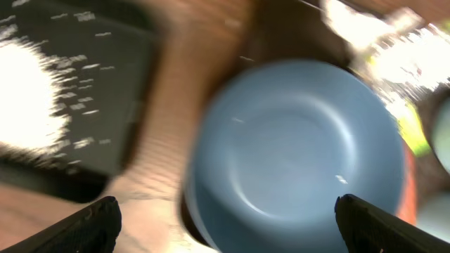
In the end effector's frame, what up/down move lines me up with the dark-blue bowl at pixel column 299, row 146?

Down by 5.7 centimetres

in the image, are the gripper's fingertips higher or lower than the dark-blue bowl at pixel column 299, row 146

Lower

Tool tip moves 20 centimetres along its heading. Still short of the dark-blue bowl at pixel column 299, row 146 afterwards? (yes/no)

No

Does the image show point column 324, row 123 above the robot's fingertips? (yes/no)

Yes

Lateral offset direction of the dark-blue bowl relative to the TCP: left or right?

right

